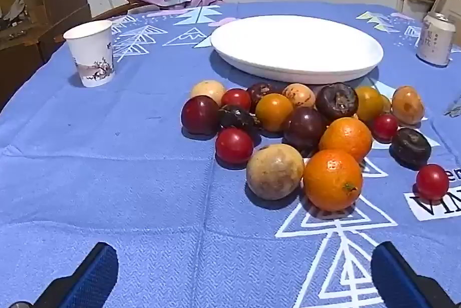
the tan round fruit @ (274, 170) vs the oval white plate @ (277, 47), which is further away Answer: oval white plate
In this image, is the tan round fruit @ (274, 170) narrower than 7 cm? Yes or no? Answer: yes
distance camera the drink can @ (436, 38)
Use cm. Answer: 42.9
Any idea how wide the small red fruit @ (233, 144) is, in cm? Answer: 3.2
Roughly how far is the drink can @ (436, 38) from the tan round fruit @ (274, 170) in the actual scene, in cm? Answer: 43.4
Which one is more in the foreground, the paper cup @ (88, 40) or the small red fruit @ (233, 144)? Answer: small red fruit
